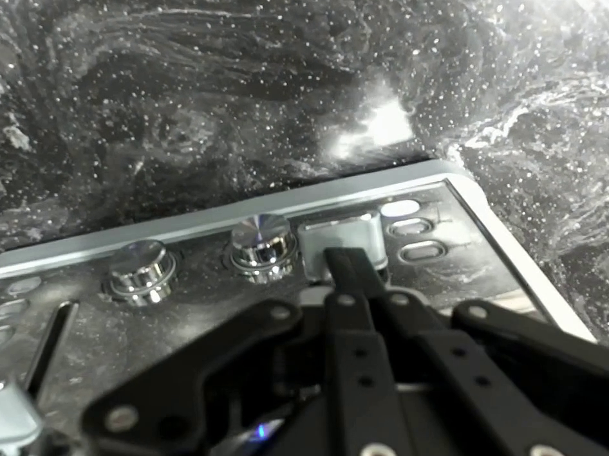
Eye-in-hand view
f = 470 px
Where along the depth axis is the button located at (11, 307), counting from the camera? 21.2 cm
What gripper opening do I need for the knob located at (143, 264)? 2.8 cm
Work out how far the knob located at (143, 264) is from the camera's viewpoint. 20.2 cm
